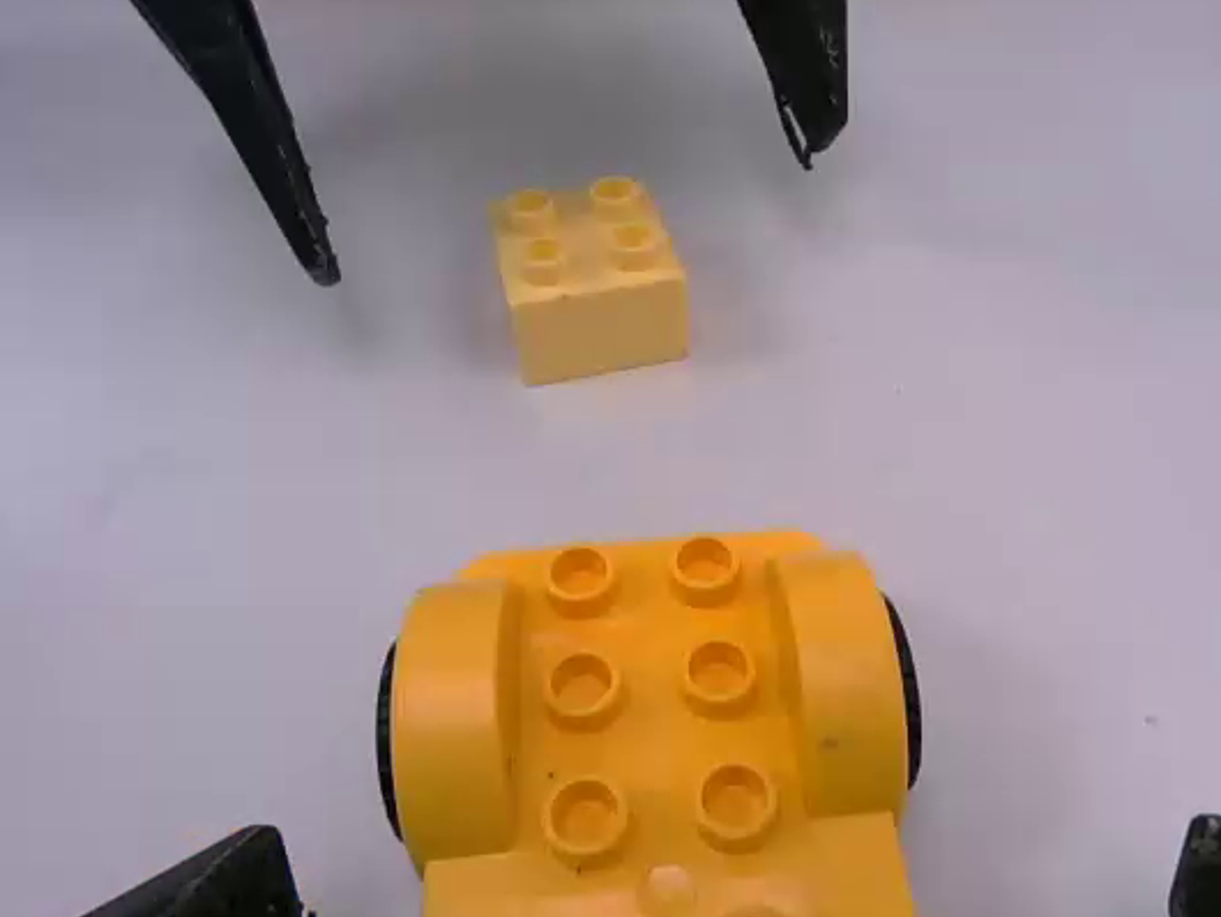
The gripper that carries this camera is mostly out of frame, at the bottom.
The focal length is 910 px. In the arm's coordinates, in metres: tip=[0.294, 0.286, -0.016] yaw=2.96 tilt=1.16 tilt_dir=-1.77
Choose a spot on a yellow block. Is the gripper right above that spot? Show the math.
Yellow block: at (593, 273)
Spot straight below the gripper: (737, 874)
Error right in the picture ≈ -0.026 m
Error up in the picture ≈ 0.114 m
Picture right, in the arm's axes = (cos(yaw), sin(yaw)) = (cos(2.96), sin(2.96)) = (-0.984, 0.181)
Picture up, in the arm's axes = (-sin(yaw), cos(yaw)) = (-0.181, -0.984)
Move = error right * picture right + error up * picture up = -0.026 * (-0.984, 0.181) + 0.114 * (-0.181, -0.984) = (0.005, -0.117) m
Goal = tip + move = (0.294, 0.286) + (0.005, -0.117) = (0.299, 0.169) m
Length of the move = sqrt(0.005^2 + (-0.117)^2) = 0.117 m
Lined up (within 0.02 m)? 0.117 >= 0.02, so no
